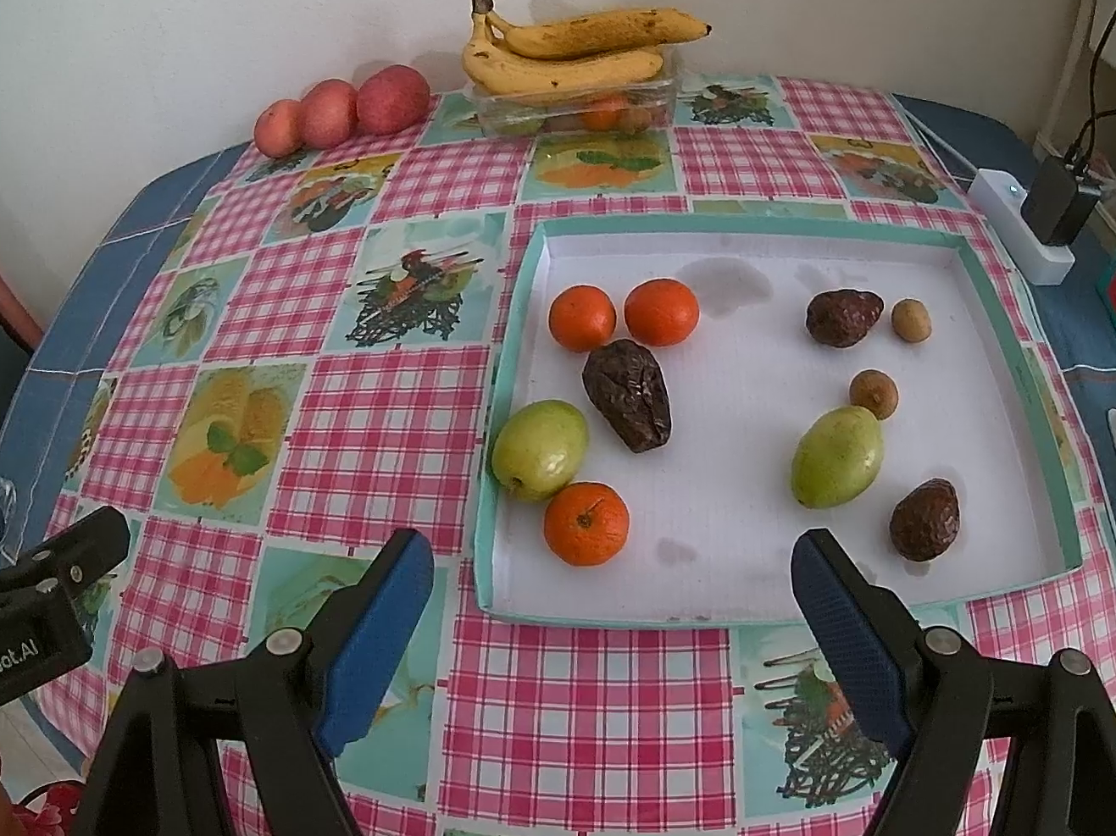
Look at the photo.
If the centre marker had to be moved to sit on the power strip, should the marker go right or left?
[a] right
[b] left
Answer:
a
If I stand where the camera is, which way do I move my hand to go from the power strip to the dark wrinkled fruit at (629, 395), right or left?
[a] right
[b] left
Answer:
b
